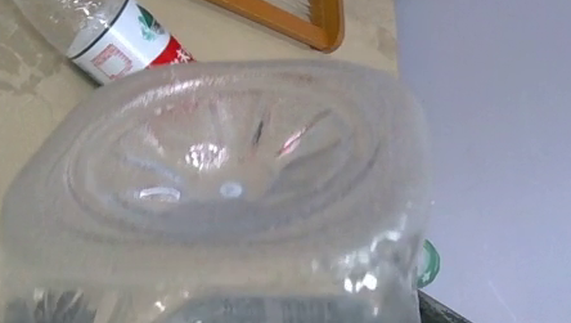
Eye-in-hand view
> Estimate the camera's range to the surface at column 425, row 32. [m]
Around 0.809 m
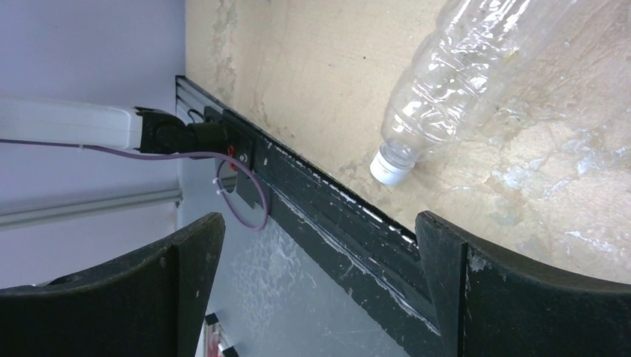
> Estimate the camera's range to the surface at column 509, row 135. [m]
Around 0.225 m
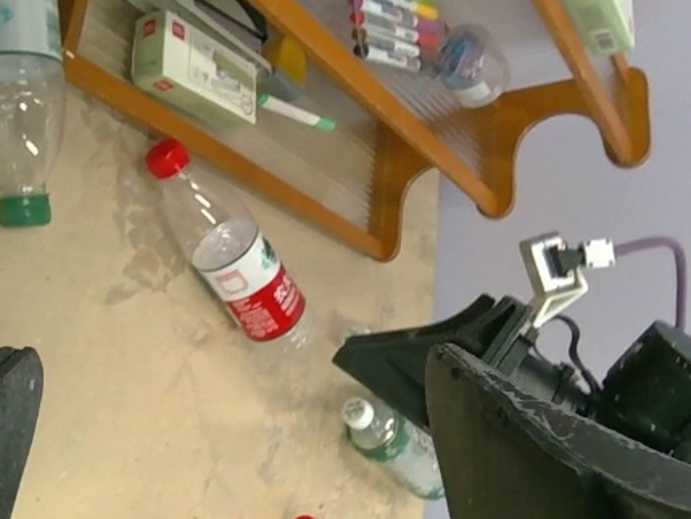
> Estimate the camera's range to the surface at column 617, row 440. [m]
Around 0.100 m
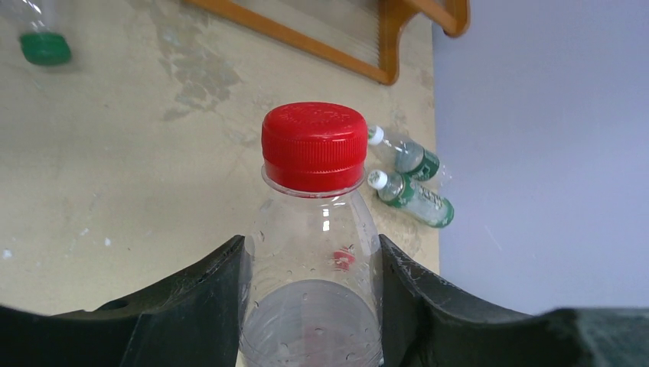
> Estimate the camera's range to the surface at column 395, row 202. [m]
Around 0.567 m
